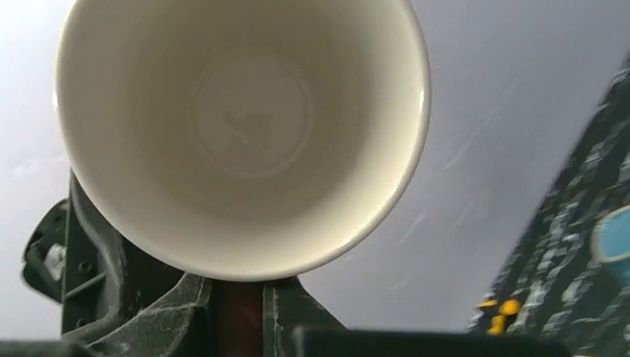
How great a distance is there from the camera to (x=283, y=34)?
131 mm

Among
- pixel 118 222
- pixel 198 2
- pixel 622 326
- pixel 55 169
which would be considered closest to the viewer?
pixel 118 222

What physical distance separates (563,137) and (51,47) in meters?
0.756

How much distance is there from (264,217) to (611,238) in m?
0.389

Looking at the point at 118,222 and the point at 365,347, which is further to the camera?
the point at 118,222

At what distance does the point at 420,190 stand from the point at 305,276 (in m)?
0.216

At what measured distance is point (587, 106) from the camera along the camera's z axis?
718mm

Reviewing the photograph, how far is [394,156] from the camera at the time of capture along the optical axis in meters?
0.111

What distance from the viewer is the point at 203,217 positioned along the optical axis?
4.64 inches

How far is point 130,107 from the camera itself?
11.3 centimetres

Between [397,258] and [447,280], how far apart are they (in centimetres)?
8.8

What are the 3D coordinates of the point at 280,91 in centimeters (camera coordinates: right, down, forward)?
(-1.1, -2.6, 14.2)

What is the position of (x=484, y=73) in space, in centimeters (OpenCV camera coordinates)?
(24.2, -15.0, 71.1)

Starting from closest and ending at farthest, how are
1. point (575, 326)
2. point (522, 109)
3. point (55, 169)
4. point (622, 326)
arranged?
point (622, 326), point (575, 326), point (55, 169), point (522, 109)

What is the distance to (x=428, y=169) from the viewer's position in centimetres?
71.6

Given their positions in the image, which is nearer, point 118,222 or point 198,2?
point 118,222

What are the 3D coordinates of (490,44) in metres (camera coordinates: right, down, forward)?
(0.247, -0.189, 0.707)

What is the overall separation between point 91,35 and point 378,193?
0.072 m

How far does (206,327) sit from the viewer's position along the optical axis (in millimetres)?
97

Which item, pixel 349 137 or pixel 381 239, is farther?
pixel 381 239

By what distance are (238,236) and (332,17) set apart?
59 millimetres

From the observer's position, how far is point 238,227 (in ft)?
0.388

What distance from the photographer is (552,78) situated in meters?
0.721
